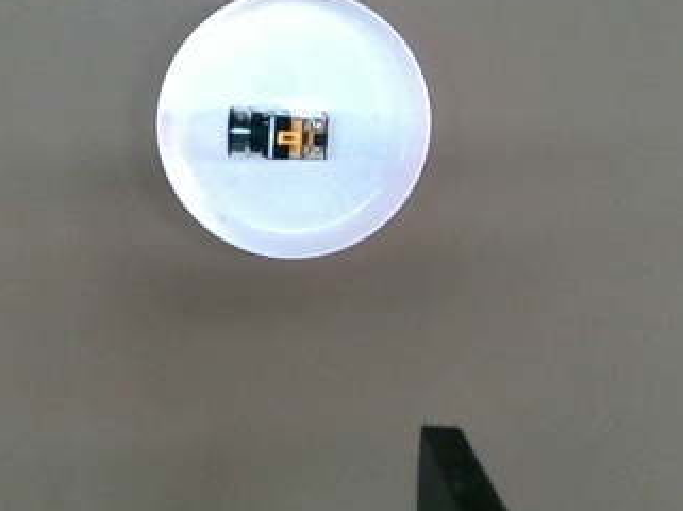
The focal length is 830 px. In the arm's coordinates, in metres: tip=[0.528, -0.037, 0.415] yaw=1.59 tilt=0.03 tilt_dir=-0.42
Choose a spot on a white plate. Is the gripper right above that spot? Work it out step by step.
White plate: pixel (194, 188)
Where the gripper would land: (225, 145)
Offset right in the image: about -0.023 m
Offset up in the image: about -0.030 m
Image right, in the arm's axes = (cos(yaw), sin(yaw)) = (cos(1.59), sin(1.59)) = (-0.019, 1.000)
Image up, in the arm's axes = (-sin(yaw), cos(yaw)) = (-1.000, -0.019)
Move = offset right * image right + offset up * image up = -0.023 * (-0.019, 1.000) + (-0.030) * (-1.000, -0.019) = (0.030, -0.022) m
Target = tip + move = (0.528, -0.037) + (0.030, -0.022) = (0.558, -0.059) m
Distance to move = sqrt(0.030^2 + (-0.022)^2) = 0.037 m
Lined up (within 0.02 m)? 0.037 >= 0.02, so no
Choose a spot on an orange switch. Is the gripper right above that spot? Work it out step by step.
Orange switch: pixel (281, 135)
Where the gripper would land: (225, 145)
Offset right in the image: about 0.038 m
Offset up in the image: about 0.007 m
Image right, in the arm's axes = (cos(yaw), sin(yaw)) = (cos(1.59), sin(1.59)) = (-0.019, 1.000)
Image up, in the arm's axes = (-sin(yaw), cos(yaw)) = (-1.000, -0.019)
Move = offset right * image right + offset up * image up = 0.038 * (-0.019, 1.000) + 0.007 * (-1.000, -0.019) = (-0.008, 0.038) m
Target = tip + move = (0.528, -0.037) + (-0.008, 0.038) = (0.520, 0.001) m
Distance to move = sqrt((-0.008)^2 + 0.038^2) = 0.039 m
Lined up (within 0.02 m)? 0.039 >= 0.02, so no
